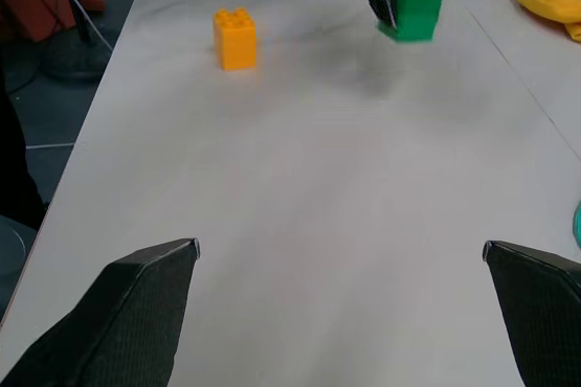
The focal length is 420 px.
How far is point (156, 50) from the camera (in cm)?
37.5
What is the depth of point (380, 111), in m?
0.349
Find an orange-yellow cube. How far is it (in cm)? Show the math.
Location: (235, 35)
Edges: (233, 12), (237, 68)
Apparent span = √((237 - 233)² + (68 - 12)²) = 56 px
Actual span ≈ 4.6 cm
Distance = focal length × actual span / apparent span = 420 × 4.6 / 56 = 34.5 cm
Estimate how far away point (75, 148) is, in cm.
28.0
